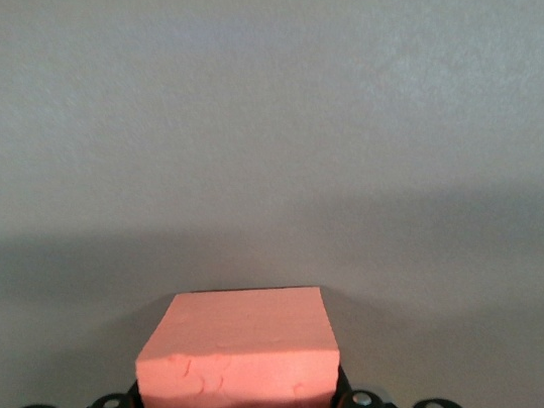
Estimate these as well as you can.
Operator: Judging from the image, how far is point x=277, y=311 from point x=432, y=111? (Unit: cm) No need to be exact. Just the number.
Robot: 11
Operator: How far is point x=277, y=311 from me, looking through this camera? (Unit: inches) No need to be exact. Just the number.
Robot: 6
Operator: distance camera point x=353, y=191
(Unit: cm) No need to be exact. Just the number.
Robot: 17
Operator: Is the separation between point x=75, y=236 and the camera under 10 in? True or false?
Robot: True.
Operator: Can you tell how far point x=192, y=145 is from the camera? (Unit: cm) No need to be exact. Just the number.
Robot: 17
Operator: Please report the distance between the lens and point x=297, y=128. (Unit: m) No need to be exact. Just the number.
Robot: 0.17
